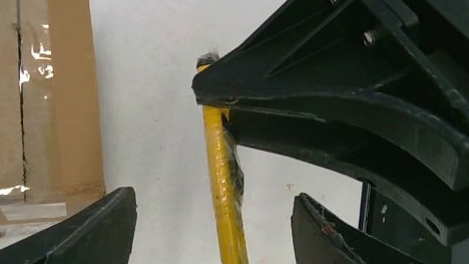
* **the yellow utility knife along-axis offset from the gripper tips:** 1.0 centimeters
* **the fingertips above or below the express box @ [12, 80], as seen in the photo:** Below
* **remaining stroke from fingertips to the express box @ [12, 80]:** 14.6 centimeters
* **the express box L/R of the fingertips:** Left
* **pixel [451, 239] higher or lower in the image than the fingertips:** Lower
